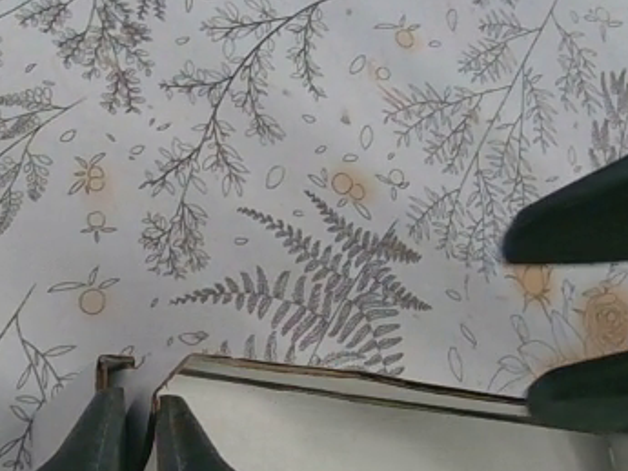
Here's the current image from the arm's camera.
Question: Is the separation between the spot at pixel x=588, y=260 and the camera under 8 inches? True or false?
Answer: true

Question: Is the separation between the spot at pixel x=283, y=211 and the camera under 7.2 inches? True or false?
Answer: false

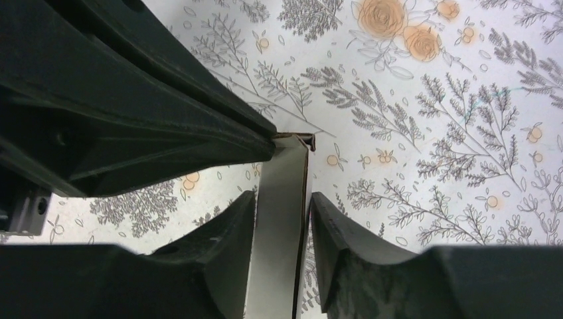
Question: Is the separation between the spot at pixel x=42, y=173 and the camera under 1 inch? True or false?
Answer: false

Question: Is the separation between the spot at pixel x=206, y=16 and the camera under 5 inches? True or false?
Answer: false

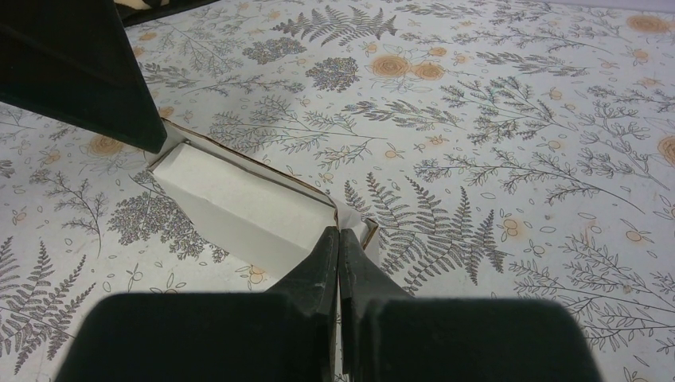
Question: Is the separation between the spot at pixel x=275, y=208 and the camera under 3.1 inches? True or false?
Answer: false

Question: Is the separation between the spot at pixel x=325, y=136 and the camera under 25 inches? True or false?
Answer: true

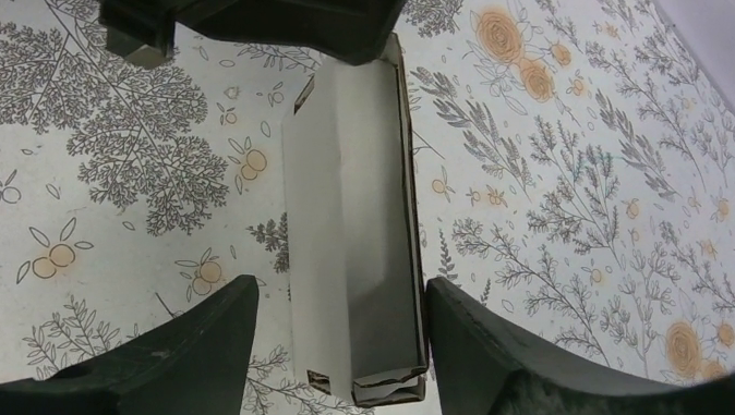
Question: Is the separation between the spot at pixel x=731, y=195 and the camera under 24 inches? True or false?
Answer: true

Question: Is the separation between the spot at pixel x=2, y=358 and the camera under 12 inches? True or false?
Answer: true

